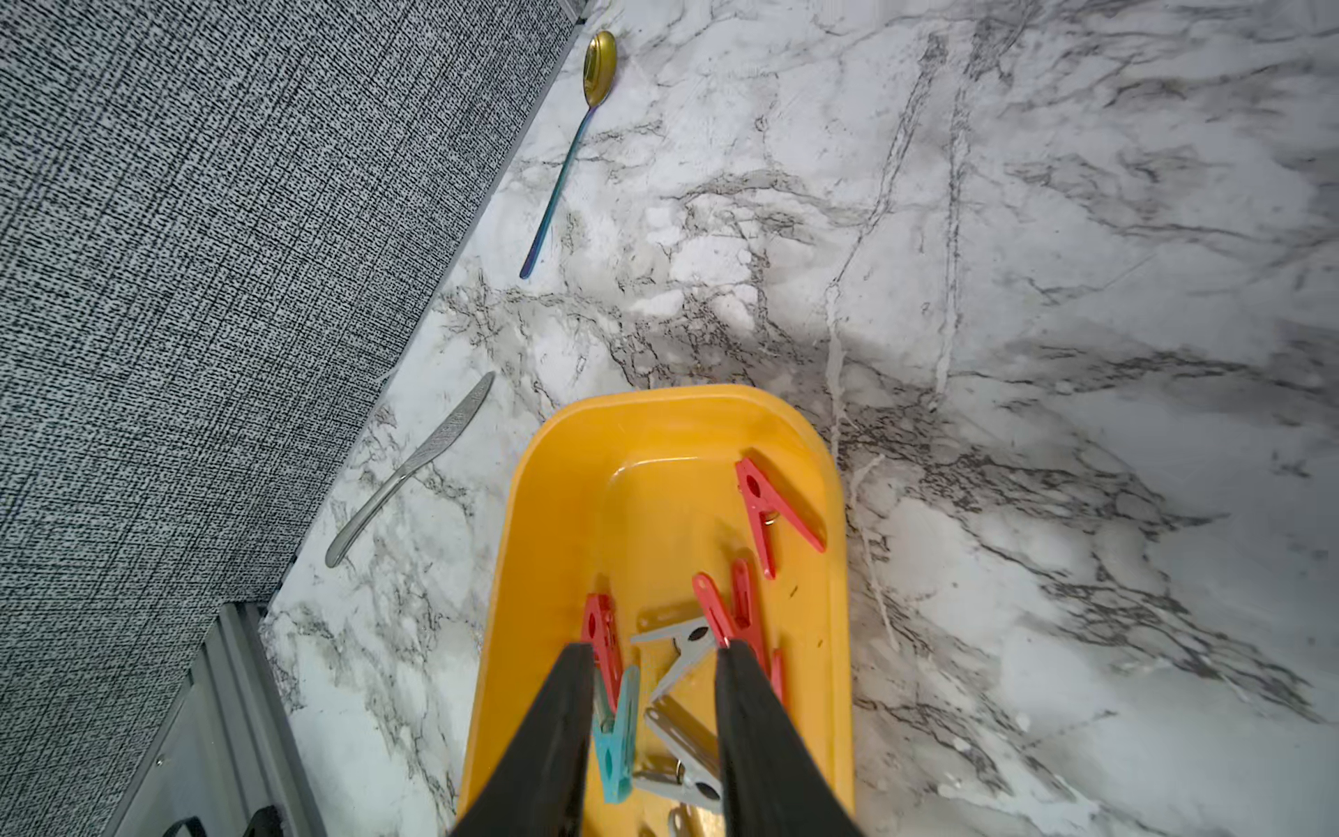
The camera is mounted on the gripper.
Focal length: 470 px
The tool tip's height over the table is 0.149 m.
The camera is 0.243 m above the table.
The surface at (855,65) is 0.000 m above the table.
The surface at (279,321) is 0.071 m above the table.
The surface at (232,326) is 0.100 m above the table.
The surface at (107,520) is 0.113 m above the table.
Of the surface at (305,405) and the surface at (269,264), the surface at (305,405) is lower.
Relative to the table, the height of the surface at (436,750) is 0.000 m.
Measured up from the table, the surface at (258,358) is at 0.073 m.
